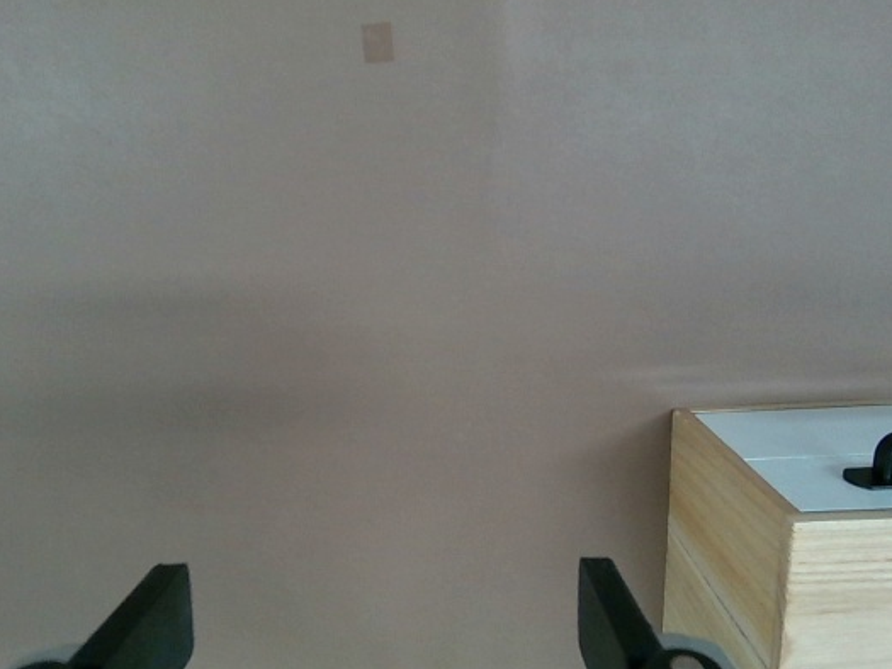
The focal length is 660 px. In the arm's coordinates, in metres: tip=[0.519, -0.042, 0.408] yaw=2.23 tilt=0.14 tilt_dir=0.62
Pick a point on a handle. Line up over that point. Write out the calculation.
Handle: pixel (884, 474)
Where the gripper would land: (420, 286)
Offset right in the image: about 0.312 m
Offset up in the image: about -0.108 m
Image right, in the arm's axes = (cos(yaw), sin(yaw)) = (cos(2.23), sin(2.23)) = (-0.612, 0.790)
Image up, in the arm's axes = (-sin(yaw), cos(yaw)) = (-0.790, -0.612)
Move = offset right * image right + offset up * image up = 0.312 * (-0.612, 0.790) + (-0.108) * (-0.790, -0.612) = (-0.106, 0.313) m
New position = tip + move = (0.519, -0.042) + (-0.106, 0.313) = (0.413, 0.271) m
Distance to move = sqrt((-0.106)^2 + 0.313^2) = 0.330 m
Lined up to begin with (within 0.02 m)? 0.330 >= 0.02, so no
